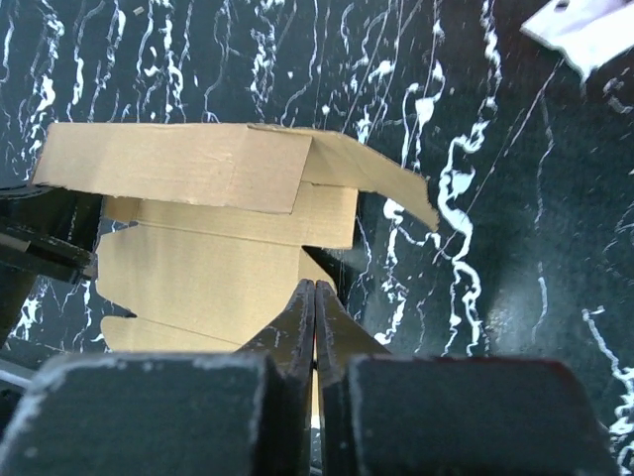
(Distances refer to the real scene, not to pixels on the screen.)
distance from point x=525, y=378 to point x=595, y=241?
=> 26.4 centimeters
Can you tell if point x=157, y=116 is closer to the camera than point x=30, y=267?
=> no
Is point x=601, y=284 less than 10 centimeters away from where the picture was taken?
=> no
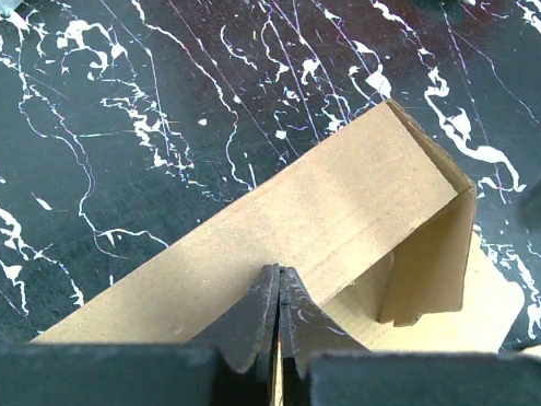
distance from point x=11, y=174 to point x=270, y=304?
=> 20.6 centimeters
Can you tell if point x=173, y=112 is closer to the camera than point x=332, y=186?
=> no
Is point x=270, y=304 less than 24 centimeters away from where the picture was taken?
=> yes
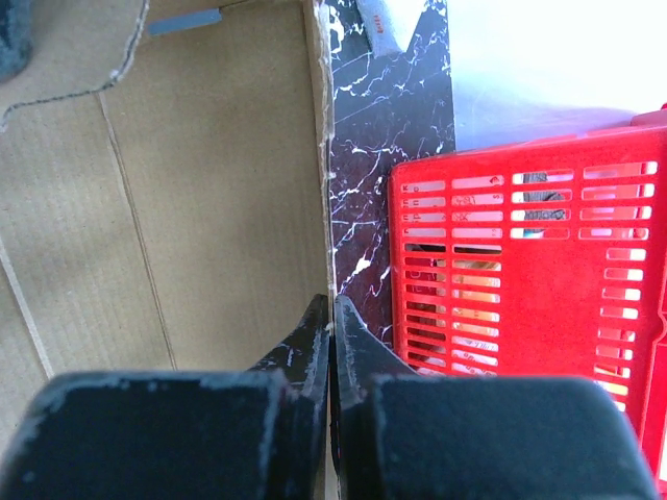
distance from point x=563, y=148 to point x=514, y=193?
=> 4.7 centimeters
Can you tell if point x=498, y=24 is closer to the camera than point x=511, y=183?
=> no
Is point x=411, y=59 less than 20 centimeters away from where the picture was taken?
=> no
